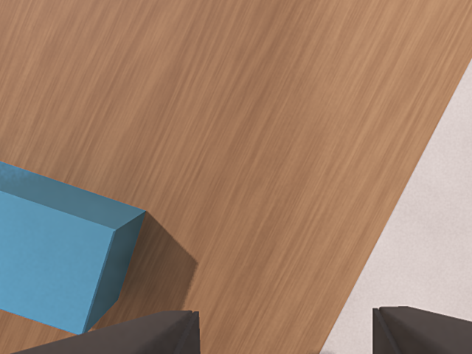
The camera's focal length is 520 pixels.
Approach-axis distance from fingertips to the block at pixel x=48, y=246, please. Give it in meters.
0.023 meters.
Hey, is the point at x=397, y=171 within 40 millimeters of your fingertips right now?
No.
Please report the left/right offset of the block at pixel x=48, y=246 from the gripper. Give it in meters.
Left: 0.061 meters.
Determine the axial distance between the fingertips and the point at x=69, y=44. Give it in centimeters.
5.0 centimeters.
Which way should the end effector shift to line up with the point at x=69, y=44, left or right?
Left.
